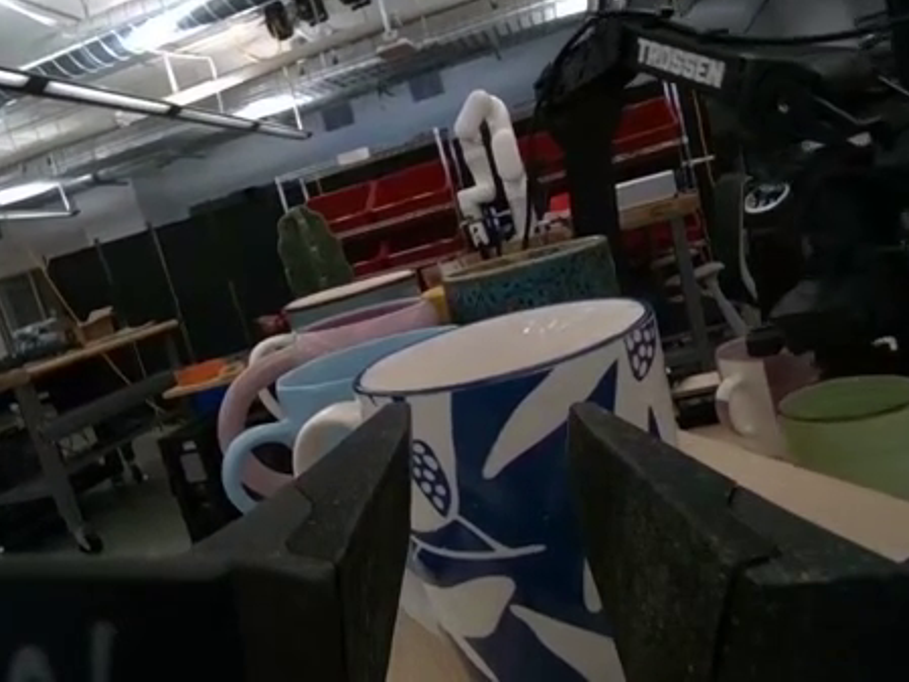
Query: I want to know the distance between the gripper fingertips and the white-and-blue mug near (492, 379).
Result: 0.037 m
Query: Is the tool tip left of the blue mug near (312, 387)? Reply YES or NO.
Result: NO
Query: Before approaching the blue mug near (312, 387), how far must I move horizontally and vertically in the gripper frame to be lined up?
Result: 0.060 m to the left, 0.054 m down
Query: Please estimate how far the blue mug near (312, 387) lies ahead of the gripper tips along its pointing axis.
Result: 0.132 m
